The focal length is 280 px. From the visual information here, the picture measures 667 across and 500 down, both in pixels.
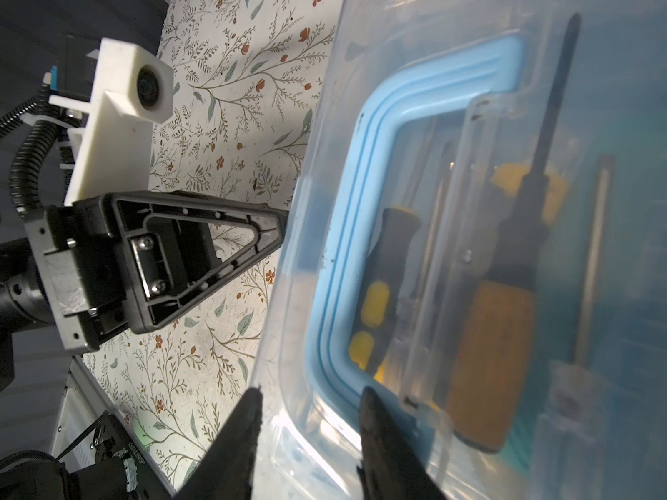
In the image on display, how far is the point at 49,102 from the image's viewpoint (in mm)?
131

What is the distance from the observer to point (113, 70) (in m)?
0.129

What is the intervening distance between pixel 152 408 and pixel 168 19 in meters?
0.636

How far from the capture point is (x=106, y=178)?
14.4 cm

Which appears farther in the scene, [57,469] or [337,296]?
[57,469]

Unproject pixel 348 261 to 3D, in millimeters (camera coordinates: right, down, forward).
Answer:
(5, 4, 109)

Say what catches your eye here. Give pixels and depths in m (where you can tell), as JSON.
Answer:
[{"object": "yellow-black screwdriver", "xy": [492, 347]}, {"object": "flat blue handle", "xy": [357, 216], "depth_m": 0.109}]

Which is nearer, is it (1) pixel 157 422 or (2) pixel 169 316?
(2) pixel 169 316

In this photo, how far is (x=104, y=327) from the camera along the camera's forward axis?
12.6 cm

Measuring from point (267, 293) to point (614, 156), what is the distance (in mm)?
261

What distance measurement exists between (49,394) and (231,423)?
72.8 centimetres

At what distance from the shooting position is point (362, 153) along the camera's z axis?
4.34 inches

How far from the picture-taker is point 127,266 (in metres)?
0.127

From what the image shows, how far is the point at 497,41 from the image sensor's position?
0.091 m

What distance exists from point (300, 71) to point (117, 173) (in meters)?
0.233

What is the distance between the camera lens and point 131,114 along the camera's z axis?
14.0 centimetres

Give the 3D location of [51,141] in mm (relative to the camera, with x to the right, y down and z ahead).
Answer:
(-155, -56, 140)

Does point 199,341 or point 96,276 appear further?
point 199,341
